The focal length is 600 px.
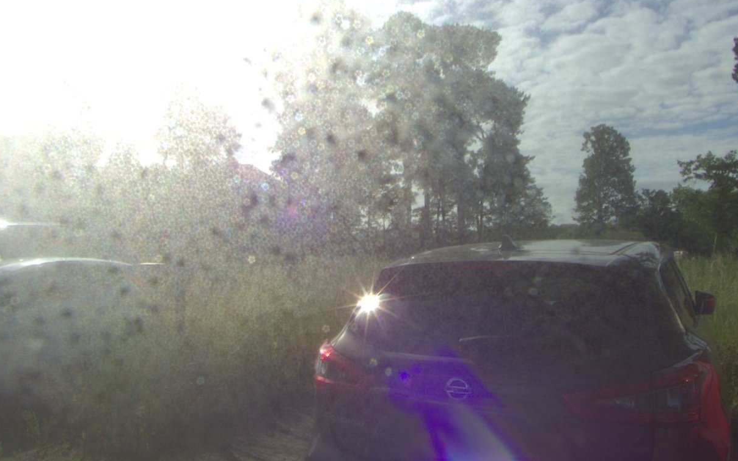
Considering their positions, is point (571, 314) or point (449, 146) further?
point (449, 146)

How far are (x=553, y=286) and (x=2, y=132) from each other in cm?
7436

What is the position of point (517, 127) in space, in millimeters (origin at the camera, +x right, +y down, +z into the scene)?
(11437, -7643, 47663)

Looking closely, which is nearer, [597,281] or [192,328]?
[597,281]

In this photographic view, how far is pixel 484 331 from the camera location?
3992mm

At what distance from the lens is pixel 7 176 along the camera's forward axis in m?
64.0

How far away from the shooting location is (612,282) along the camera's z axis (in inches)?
96.2

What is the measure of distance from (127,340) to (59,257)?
2156mm

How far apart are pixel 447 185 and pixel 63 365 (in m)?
55.9

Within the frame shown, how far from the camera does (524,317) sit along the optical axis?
2.89 m

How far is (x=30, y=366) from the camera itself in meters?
6.37

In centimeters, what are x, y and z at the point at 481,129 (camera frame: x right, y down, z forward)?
(886, -766, 4854)

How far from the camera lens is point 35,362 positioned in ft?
21.0

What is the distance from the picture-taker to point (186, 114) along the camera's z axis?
21.8 ft

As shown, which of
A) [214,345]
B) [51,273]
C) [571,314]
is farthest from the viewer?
[51,273]

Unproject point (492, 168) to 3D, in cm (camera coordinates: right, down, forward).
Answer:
(960, -464, 4764)

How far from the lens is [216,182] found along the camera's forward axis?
61886 mm

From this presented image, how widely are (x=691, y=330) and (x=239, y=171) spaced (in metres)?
62.3

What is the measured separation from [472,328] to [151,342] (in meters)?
3.40

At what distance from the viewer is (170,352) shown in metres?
5.66

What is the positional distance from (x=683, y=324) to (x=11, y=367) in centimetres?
638

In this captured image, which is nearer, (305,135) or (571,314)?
(571,314)

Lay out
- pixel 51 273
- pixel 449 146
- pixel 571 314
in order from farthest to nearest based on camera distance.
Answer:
pixel 449 146
pixel 51 273
pixel 571 314
